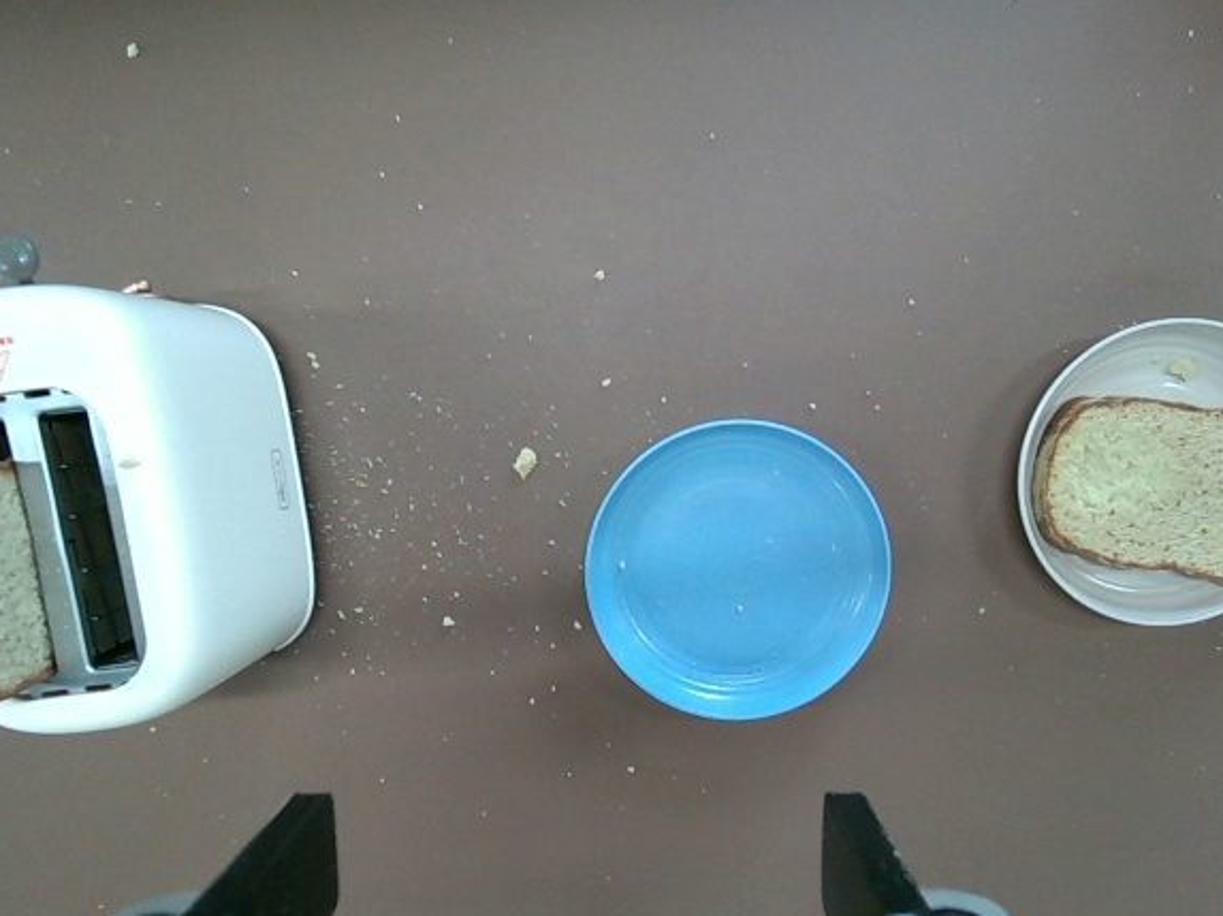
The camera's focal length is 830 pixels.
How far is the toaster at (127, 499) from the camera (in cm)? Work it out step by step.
Physical span ≈ 21.1 cm
Edges: (97, 289), (159, 716)
Apparent span = √((159 − 97)² + (716 − 289)²) = 431 px
Distance from the camera = focal length × physical span ÷ apparent span = 830 × 21.1 ÷ 431 = 40.6 cm
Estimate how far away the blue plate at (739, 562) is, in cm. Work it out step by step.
Physical span ≈ 19.7 cm
Edges: (585, 570), (891, 570)
Apparent span = 891 − 585 = 306 px
Distance from the camera = focal length × physical span ÷ apparent span = 830 × 19.7 ÷ 306 = 53.4 cm
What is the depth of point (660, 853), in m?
0.583
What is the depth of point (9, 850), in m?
0.587
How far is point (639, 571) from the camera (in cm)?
55.1
